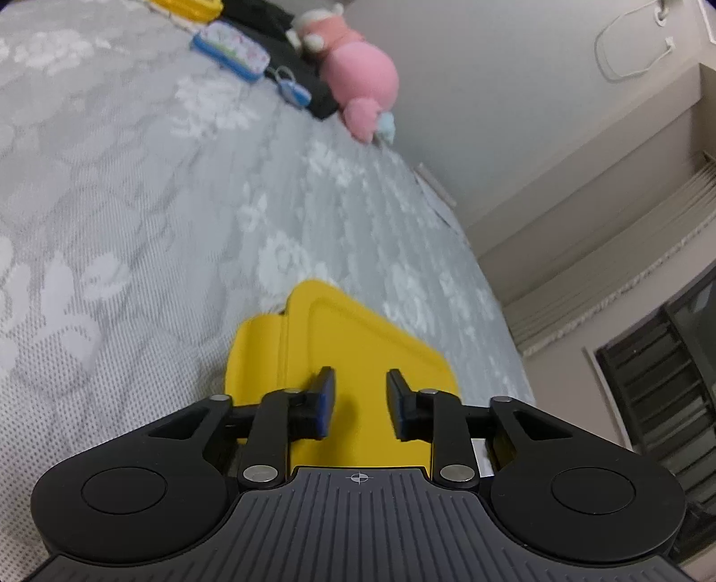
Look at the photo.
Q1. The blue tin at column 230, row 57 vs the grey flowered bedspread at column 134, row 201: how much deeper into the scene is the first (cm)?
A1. 23.5 centimetres

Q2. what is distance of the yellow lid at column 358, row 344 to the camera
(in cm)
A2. 20.2 centimetres

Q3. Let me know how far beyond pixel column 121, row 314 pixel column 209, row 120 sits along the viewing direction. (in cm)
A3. 17.5 centimetres

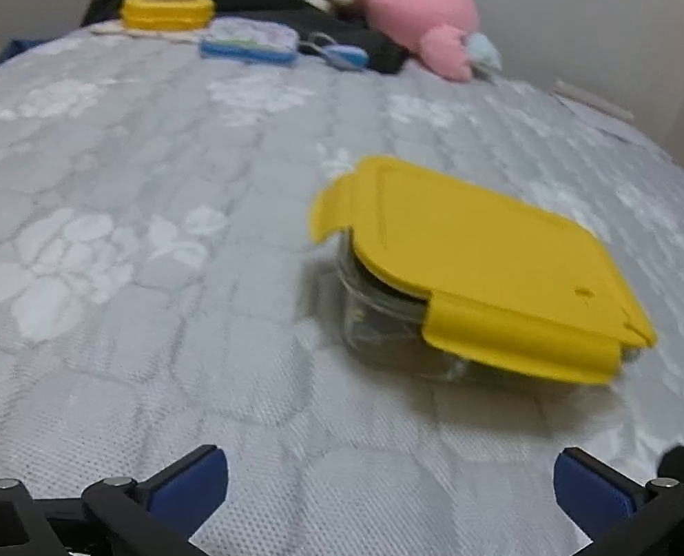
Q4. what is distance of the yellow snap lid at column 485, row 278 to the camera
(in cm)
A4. 26.5 centimetres

